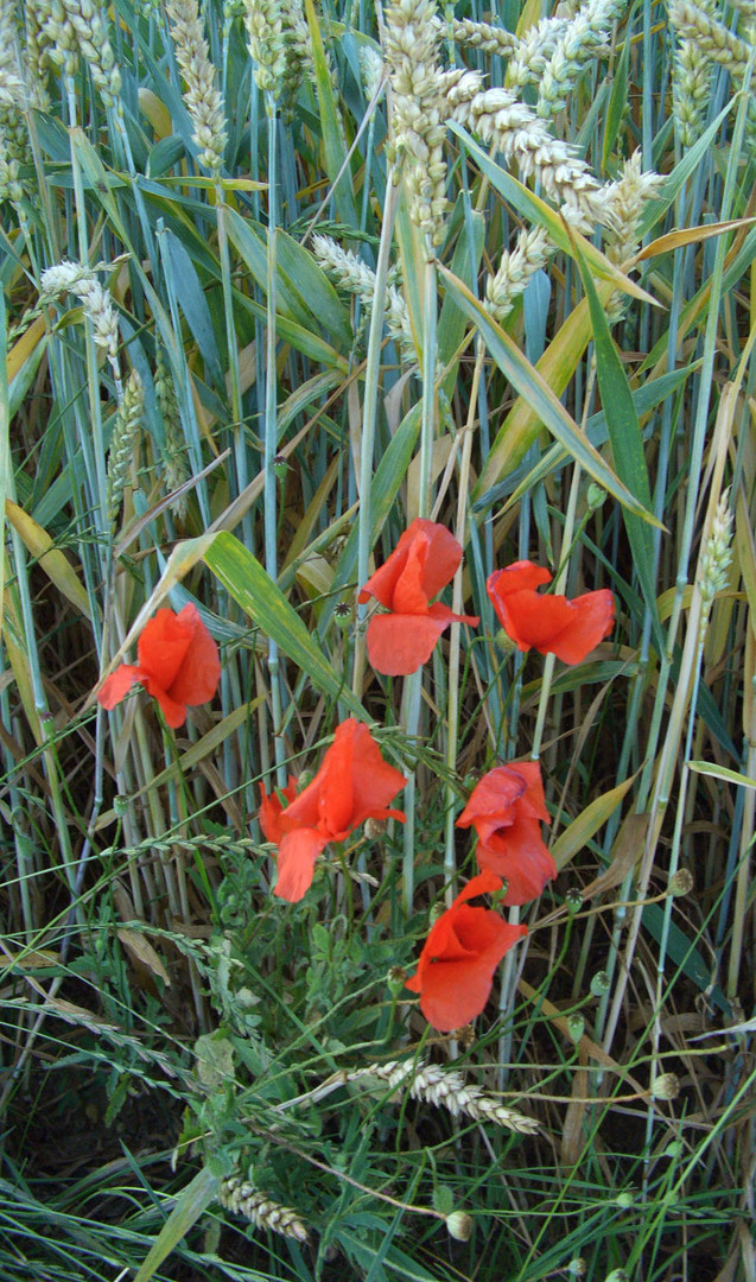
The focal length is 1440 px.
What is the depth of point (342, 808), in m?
0.550
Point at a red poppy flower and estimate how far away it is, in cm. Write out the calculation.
Pixel: (330, 805)
Opposite edges: (274, 893), (376, 746)
Apparent span = √((376 − 274)² + (893 − 746)²) = 179 px
True span ≈ 6.9 cm
Depth = focal length × true span / apparent span = 1440 × 6.9 / 179 = 55.5 cm
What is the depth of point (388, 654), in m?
0.576
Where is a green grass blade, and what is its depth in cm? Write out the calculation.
Pixel: (626, 445)
Opposite edges: (576, 245), (660, 653)
Apparent span = √((660 − 576)² + (653 − 245)²) = 417 px
True span ≈ 18.4 cm
Depth = focal length × true span / apparent span = 1440 × 18.4 / 417 = 63.5 cm
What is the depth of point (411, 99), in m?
0.542
